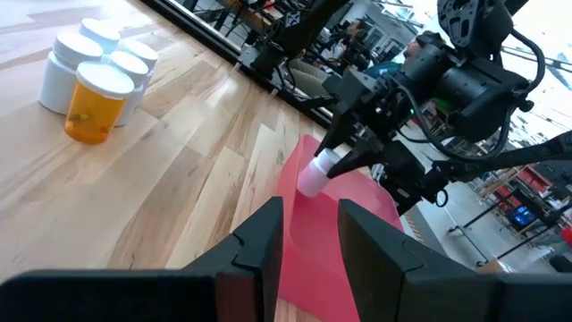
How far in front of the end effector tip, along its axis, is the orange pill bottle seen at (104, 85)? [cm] 16.2
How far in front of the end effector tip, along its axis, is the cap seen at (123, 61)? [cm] 21.1
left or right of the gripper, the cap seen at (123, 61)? left
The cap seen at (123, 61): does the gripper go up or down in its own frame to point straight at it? up
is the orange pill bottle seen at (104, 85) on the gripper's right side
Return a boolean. false
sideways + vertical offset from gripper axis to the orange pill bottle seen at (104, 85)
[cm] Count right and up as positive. -17.2, 3.4
